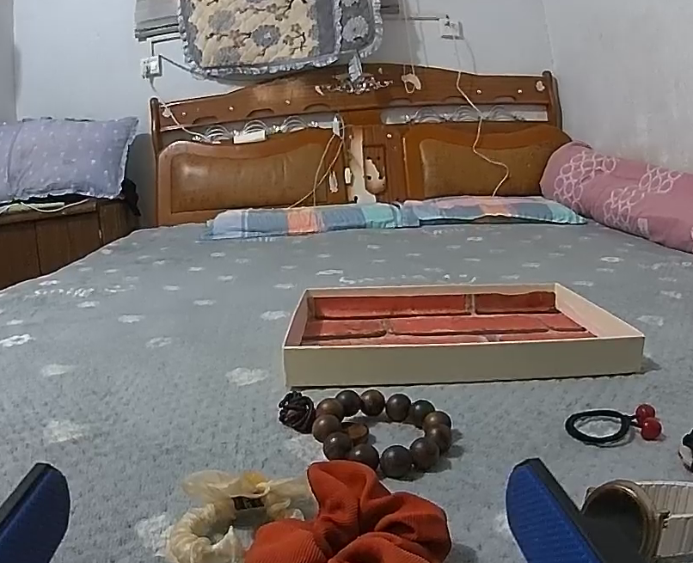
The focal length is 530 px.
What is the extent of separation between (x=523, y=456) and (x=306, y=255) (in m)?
0.981

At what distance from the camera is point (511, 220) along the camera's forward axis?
1.761m

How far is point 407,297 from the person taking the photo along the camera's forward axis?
2.190 feet

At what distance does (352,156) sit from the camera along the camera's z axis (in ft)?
6.980

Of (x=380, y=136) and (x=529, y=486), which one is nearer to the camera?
(x=529, y=486)

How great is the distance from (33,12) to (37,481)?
2.826 metres

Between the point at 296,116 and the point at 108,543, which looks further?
the point at 296,116

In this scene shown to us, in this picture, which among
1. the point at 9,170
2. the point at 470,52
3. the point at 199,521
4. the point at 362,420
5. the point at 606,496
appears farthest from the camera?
the point at 470,52

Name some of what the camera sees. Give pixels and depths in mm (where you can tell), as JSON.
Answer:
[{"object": "blue pillow", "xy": [58, 160], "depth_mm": 1869}, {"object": "pale yellow scrunchie", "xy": [212, 520], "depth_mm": 248}, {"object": "wooden bead bracelet", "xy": [384, 430]}, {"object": "orange scrunchie", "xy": [346, 559], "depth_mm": 179}, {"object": "wooden headboard", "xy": [354, 150], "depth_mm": 2131}, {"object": "beige watch band", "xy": [664, 516]}]

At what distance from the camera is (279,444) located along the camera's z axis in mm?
348

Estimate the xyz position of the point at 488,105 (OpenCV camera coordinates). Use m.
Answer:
(0.641, -0.781, 2.217)

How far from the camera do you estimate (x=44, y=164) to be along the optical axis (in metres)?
1.856

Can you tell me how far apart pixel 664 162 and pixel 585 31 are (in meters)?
0.734

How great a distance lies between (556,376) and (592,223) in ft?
4.930

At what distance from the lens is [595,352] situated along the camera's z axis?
43.2 centimetres

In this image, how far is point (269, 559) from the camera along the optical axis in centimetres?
17.6

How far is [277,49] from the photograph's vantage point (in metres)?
2.095

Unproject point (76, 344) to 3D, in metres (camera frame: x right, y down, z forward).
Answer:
(-0.319, 0.072, 0.573)
